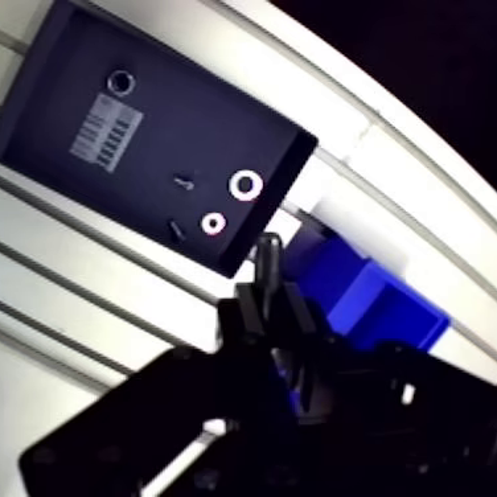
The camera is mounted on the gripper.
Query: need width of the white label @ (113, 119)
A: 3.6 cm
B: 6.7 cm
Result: A
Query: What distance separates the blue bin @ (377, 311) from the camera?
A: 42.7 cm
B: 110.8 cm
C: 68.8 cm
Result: A
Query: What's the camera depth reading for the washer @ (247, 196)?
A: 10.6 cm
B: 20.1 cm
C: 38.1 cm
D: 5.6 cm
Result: C
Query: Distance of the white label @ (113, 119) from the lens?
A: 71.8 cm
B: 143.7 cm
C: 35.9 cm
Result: C
